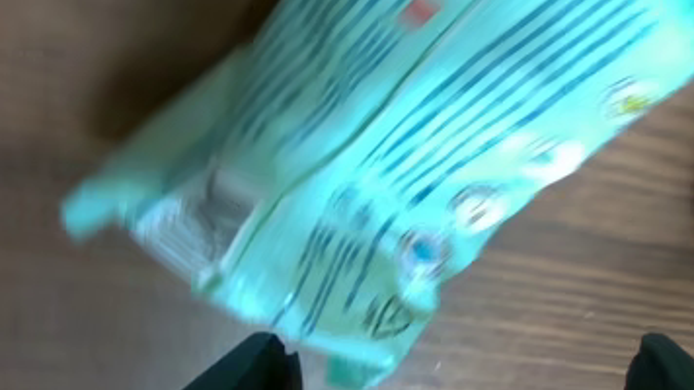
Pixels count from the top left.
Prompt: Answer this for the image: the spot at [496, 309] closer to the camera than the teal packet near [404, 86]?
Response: no

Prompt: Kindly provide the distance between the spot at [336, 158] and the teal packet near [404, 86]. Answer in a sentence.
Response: My estimate is 1.8cm.

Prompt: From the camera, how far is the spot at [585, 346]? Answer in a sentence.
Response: It's about 17.4cm away.

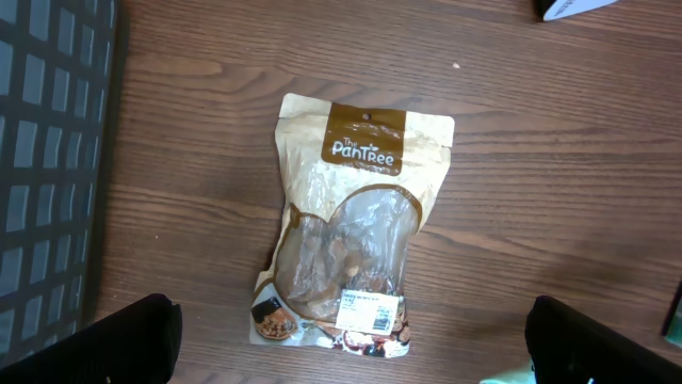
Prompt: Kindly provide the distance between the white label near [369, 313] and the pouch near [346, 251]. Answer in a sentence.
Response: My estimate is 5.6cm.

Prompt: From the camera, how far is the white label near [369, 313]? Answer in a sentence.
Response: It's about 29.6cm away.

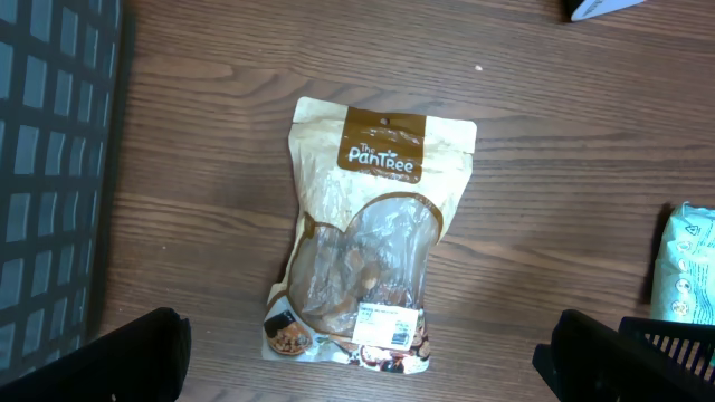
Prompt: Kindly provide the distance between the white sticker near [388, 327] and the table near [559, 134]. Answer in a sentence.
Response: My estimate is 23.7cm.

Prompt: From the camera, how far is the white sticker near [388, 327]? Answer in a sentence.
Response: It's about 29.6cm away.

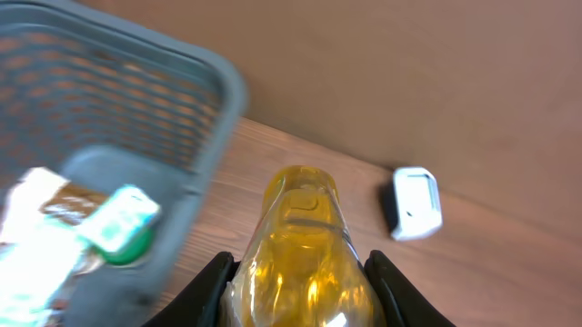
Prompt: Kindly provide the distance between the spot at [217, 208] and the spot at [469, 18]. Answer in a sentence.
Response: My estimate is 48.8cm.

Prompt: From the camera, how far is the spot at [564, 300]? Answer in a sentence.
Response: It's about 62.2cm away.

